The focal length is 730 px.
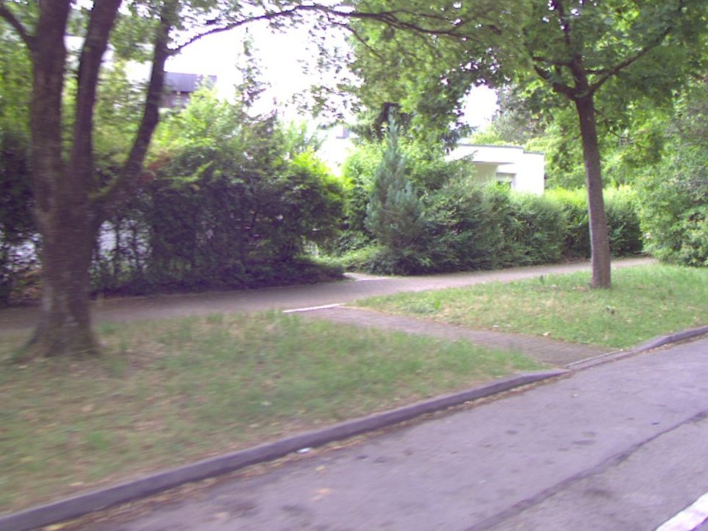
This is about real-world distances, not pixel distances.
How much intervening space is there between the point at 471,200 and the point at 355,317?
963 cm

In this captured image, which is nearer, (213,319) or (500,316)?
(213,319)

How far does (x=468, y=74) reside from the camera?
41.8 ft

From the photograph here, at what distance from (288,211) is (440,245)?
13.8ft

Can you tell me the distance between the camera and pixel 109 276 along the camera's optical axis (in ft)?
37.1

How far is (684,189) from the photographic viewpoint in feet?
64.0

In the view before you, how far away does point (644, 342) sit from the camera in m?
8.95

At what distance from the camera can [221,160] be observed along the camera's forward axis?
13.3 meters

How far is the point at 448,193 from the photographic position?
18.9 m

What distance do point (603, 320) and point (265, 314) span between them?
4.23 m

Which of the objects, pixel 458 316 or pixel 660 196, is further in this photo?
pixel 660 196

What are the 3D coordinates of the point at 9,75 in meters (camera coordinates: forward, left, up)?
(6.28, 3.21, 1.70)

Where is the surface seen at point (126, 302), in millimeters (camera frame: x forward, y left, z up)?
(10807, 3484, -555)

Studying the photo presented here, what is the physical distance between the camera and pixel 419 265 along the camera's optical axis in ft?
56.9

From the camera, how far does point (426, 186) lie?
18.7 meters

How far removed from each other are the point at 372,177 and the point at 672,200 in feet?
24.1

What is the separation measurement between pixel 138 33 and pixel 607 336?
630cm

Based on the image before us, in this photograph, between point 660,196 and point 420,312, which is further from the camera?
point 660,196

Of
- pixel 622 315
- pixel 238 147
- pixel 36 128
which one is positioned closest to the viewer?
pixel 36 128

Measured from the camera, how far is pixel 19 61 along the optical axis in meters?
6.31

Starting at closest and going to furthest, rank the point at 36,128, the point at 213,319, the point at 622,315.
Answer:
the point at 36,128
the point at 213,319
the point at 622,315

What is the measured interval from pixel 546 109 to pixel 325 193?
14.0 ft

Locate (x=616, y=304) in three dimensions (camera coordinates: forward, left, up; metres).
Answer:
(10.75, -3.53, -0.48)
